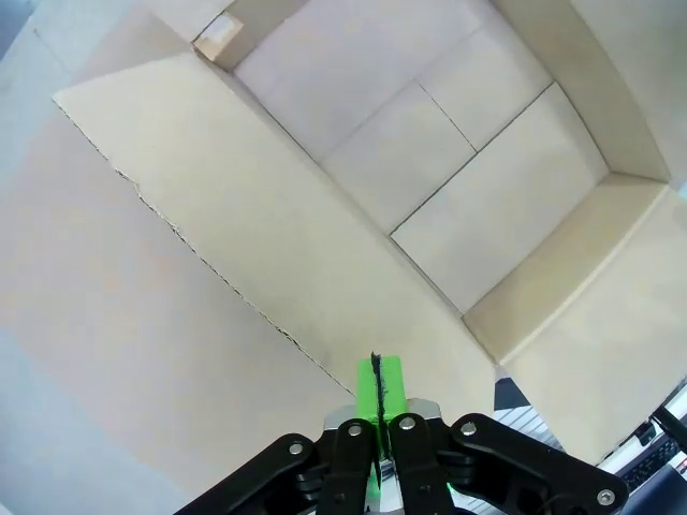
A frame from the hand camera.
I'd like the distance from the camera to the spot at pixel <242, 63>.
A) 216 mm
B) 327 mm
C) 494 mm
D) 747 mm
B
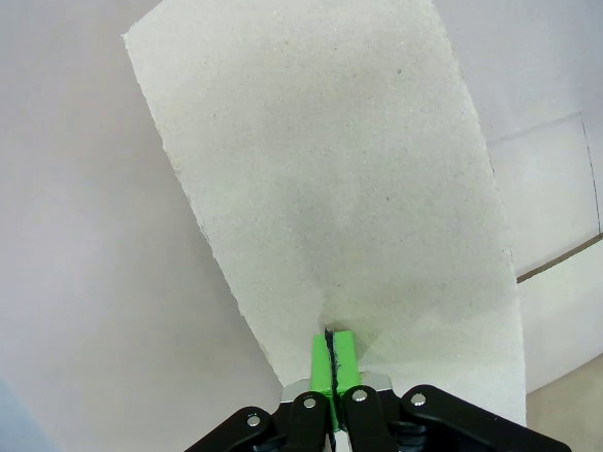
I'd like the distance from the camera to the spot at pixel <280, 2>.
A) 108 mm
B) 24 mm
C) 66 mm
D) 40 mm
A
